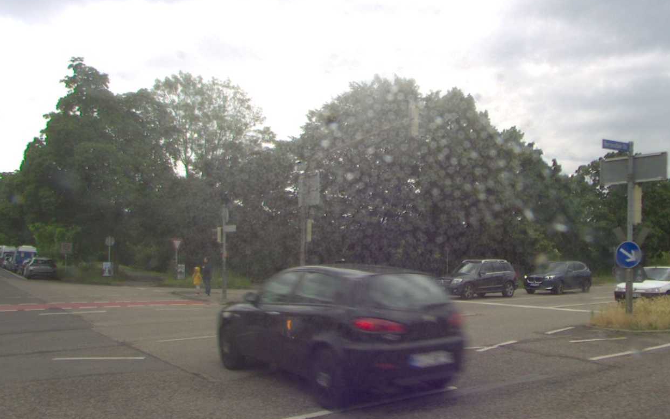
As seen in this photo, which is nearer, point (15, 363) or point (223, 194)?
point (15, 363)

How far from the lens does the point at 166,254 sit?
56831mm

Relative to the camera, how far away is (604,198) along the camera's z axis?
185 ft

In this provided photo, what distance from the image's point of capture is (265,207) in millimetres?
38160

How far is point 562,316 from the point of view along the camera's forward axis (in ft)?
46.5

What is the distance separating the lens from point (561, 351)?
8.38 metres

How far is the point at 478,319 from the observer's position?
5.11 m

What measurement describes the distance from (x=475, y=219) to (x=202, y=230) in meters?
22.1

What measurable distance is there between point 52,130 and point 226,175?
12226 mm

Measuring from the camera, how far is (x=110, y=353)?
29.1ft

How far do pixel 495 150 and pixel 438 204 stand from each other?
817cm

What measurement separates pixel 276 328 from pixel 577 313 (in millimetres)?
12342

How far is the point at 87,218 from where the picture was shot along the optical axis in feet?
127

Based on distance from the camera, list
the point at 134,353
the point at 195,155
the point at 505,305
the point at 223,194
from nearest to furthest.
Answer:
the point at 134,353
the point at 505,305
the point at 223,194
the point at 195,155

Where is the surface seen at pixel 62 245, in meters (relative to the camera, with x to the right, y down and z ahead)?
(-22.10, 2.98, 45.90)

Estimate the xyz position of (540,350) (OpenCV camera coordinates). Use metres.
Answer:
(3.50, 2.30, 8.54)

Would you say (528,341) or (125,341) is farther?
(125,341)

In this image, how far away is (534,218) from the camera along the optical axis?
39.7 meters

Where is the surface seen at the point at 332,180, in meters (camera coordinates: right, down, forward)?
(-0.11, -1.82, 35.93)

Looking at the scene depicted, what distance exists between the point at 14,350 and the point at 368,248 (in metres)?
30.3

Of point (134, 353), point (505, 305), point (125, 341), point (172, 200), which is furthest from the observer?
point (172, 200)

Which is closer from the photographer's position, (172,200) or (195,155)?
(172,200)

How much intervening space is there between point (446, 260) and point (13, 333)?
1235 inches
